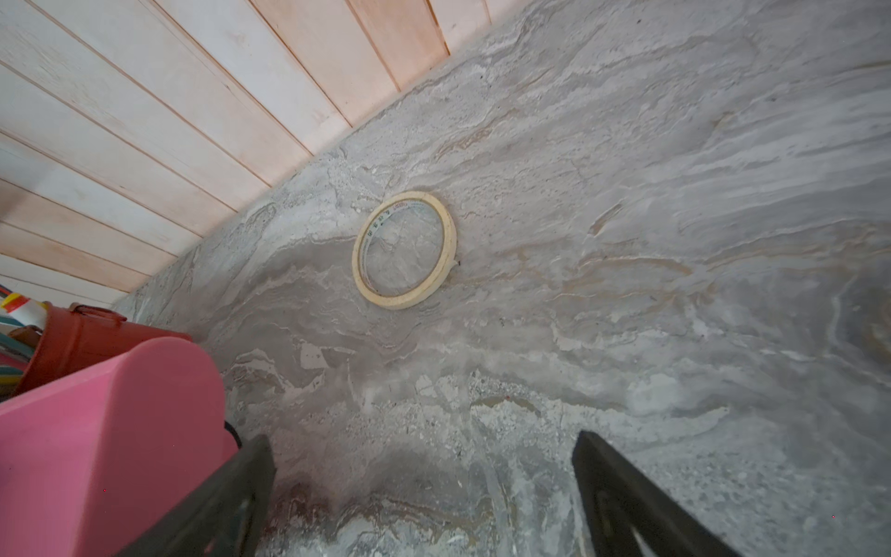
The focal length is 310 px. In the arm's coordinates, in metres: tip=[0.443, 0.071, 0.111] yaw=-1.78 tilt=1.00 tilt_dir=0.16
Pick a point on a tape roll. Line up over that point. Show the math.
Tape roll: pixel (406, 200)
Going straight down, the gripper lands at: (514, 443)
Gap right in the picture ≈ -0.069 m
Gap up in the picture ≈ 0.171 m
Picture right, in the arm's axes = (cos(yaw), sin(yaw)) = (cos(-1.78), sin(-1.78)) = (-0.208, -0.978)
Picture up, in the arm's axes = (-sin(yaw), cos(yaw)) = (0.978, -0.208)
Move = gap right × picture right + gap up × picture up = -0.069 × (-0.208, -0.978) + 0.171 × (0.978, -0.208) = (0.182, 0.032) m
Goal = tip + move = (0.443, 0.071) + (0.182, 0.032) = (0.625, 0.103) m
Length of the move = √(0.182² + 0.032²) = 0.185 m
Lined up to begin with (within 0.02 m)? 0.185 ≥ 0.02, so no
